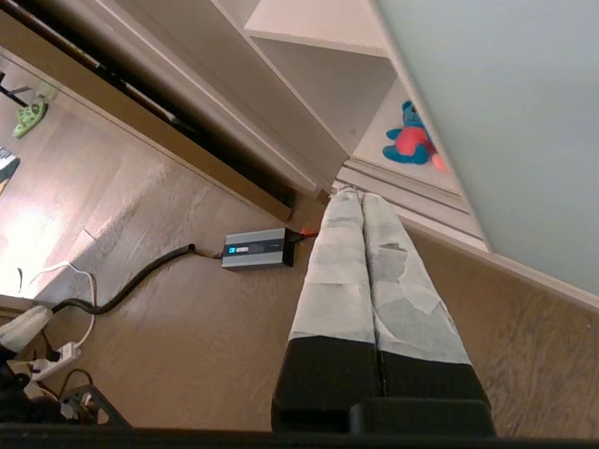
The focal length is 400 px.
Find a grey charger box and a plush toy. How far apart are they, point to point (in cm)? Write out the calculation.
Grey charger box: at (259, 248), depth ≈ 116.5 cm
Plush toy: at (412, 150), depth ≈ 92.0 cm
Offset across the image ≈ 45.6 cm
Depth offset = 116.5 − 92.0 = 24.5 cm
Straight-line distance = √(offset across the image² + depth offset²) = √(45.6² + 24.5²) = 51.8 cm
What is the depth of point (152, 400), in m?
1.247
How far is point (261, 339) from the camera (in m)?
1.123
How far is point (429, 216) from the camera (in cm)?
92.9
